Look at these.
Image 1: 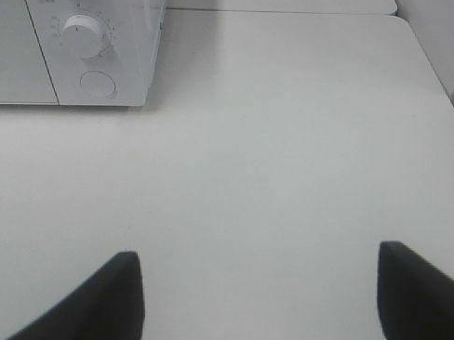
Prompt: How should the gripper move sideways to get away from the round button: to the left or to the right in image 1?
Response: right

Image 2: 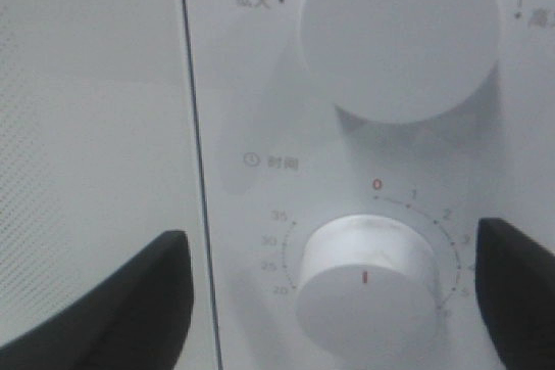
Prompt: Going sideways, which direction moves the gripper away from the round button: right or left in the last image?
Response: left

